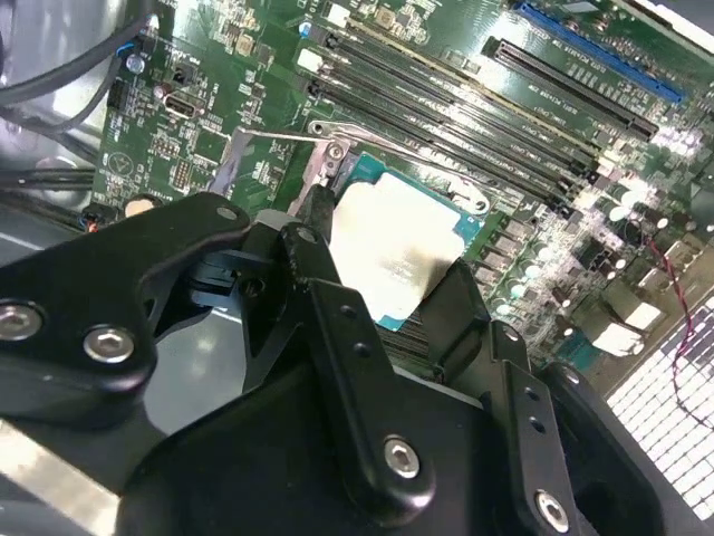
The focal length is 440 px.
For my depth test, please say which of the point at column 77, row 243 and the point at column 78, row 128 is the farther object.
Given the point at column 77, row 243 and the point at column 78, row 128, the farther one from the lens is the point at column 78, row 128.
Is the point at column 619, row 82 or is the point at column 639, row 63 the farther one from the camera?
Of the point at column 619, row 82 and the point at column 639, row 63, the more remote from the camera is the point at column 619, row 82.
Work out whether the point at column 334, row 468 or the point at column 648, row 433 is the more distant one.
From the camera's viewpoint, the farther of the point at column 334, row 468 and the point at column 648, row 433 is the point at column 648, row 433.
